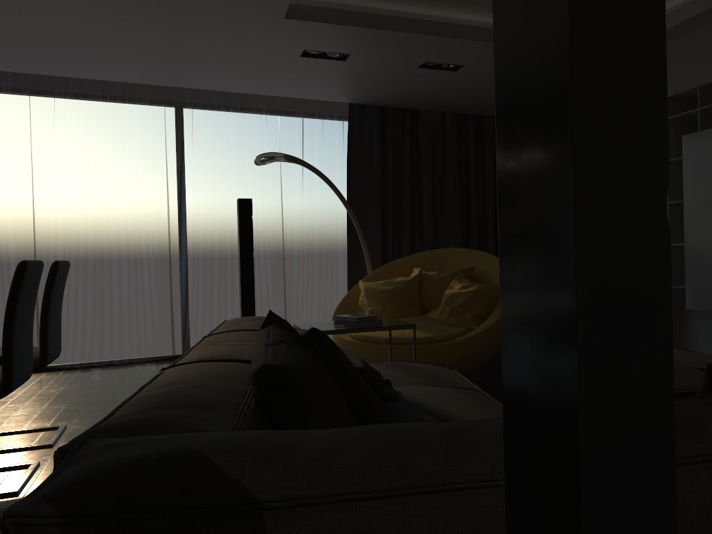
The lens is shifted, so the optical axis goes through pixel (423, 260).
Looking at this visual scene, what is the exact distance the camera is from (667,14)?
14.2 feet

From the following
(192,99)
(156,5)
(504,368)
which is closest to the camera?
(504,368)

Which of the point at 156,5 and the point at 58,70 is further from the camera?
the point at 58,70

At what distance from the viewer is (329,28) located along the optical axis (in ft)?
13.6

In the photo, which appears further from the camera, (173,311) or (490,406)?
(173,311)

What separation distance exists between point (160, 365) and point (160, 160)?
1.92 meters

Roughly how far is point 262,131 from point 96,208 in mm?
1724

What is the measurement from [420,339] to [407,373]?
5.41ft

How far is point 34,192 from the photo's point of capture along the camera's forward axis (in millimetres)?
5370

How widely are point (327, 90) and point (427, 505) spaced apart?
5.38m

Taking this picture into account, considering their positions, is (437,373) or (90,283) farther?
(90,283)

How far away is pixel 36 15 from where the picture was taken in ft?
12.5

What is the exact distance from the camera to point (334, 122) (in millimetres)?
6646

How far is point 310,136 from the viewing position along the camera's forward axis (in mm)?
6521

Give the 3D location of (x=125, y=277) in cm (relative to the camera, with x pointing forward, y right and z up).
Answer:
(570, -277, -16)

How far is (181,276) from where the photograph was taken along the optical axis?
593 centimetres

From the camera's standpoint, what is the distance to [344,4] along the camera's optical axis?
4.22 metres

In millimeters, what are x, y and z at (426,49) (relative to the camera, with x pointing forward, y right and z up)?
(4630, 27, 1599)

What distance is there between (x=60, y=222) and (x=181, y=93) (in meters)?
1.63

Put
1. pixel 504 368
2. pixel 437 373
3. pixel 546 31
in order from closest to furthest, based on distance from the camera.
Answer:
pixel 546 31
pixel 504 368
pixel 437 373

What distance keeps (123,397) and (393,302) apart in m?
2.05

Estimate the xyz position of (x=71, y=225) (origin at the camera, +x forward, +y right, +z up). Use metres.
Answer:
(5.49, -3.15, 0.32)

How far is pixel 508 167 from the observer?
43 centimetres
